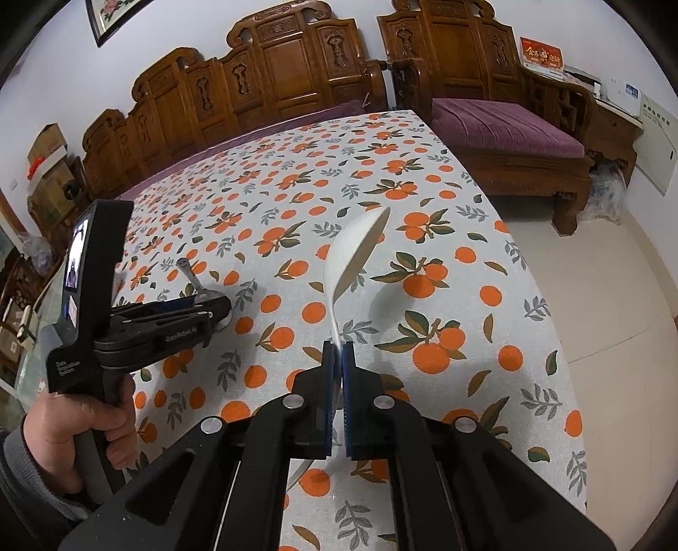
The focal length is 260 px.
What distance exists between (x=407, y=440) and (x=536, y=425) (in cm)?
14.6

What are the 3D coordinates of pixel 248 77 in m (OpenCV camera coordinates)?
(-0.434, -1.017, 0.916)

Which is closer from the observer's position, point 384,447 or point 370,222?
point 384,447

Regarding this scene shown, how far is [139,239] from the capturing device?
0.418 m

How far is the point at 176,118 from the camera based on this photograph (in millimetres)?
1022

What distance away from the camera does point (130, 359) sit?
108mm

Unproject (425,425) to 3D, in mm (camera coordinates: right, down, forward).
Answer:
(26, 41, 66)

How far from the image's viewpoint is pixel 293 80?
3.051ft

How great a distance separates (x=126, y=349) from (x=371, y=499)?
0.172 m

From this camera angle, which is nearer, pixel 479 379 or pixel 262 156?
pixel 479 379

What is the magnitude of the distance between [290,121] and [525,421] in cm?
126.9

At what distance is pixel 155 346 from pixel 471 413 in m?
0.205

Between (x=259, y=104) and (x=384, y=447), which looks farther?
(x=259, y=104)

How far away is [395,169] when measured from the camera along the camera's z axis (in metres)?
0.340

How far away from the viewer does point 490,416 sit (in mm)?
139

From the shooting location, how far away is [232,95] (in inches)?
38.18

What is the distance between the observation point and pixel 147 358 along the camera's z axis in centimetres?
11.9

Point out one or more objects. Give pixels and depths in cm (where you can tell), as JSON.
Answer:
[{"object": "grey knit sleeve", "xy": [25, 479]}, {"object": "white spoon", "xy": [354, 254], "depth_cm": 12.8}]
